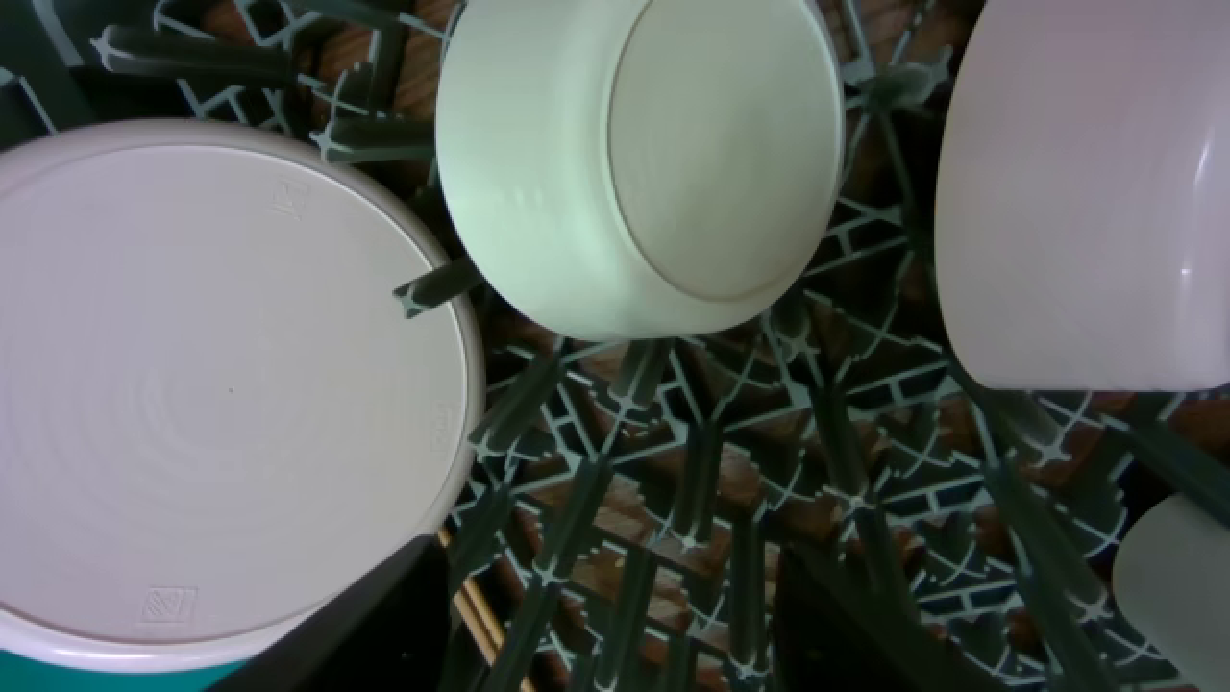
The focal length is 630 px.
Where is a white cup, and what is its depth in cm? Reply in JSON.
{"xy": [644, 156], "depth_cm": 13.7}
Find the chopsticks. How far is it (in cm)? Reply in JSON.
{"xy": [471, 616], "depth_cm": 31.4}
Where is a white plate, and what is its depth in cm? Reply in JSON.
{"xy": [212, 385], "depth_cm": 19.2}
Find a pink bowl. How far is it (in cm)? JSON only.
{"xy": [1096, 193], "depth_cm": 11.7}
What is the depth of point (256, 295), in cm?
19.9
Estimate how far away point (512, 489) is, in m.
0.298
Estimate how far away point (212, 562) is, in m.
0.190
